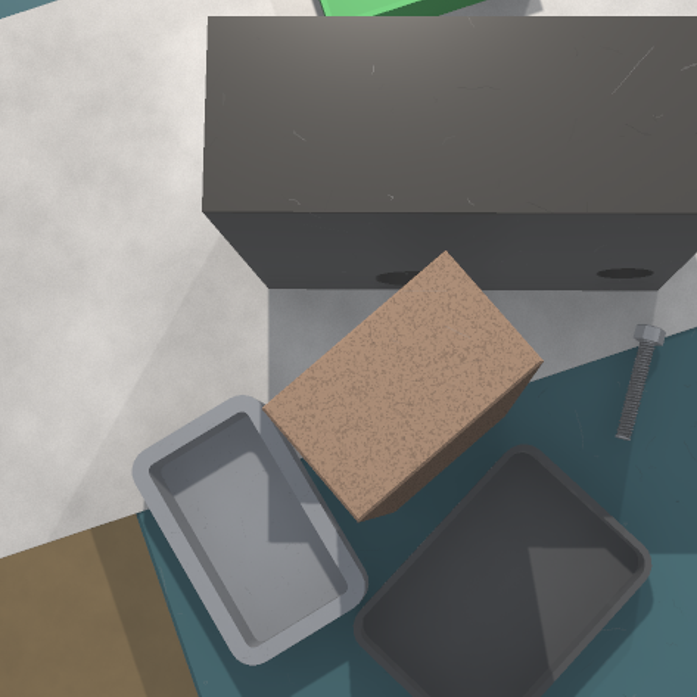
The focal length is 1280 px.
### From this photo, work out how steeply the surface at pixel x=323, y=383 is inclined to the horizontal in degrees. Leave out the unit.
0

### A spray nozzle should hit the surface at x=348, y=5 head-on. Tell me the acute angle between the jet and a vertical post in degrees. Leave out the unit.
0

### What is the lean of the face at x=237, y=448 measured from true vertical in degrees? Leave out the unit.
90

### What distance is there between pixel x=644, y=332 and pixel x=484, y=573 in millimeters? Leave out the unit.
136

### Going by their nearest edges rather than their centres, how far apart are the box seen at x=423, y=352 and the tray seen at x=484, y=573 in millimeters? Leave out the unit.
13

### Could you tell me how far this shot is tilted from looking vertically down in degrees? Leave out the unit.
8

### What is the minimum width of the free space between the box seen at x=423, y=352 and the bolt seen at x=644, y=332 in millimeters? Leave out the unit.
52

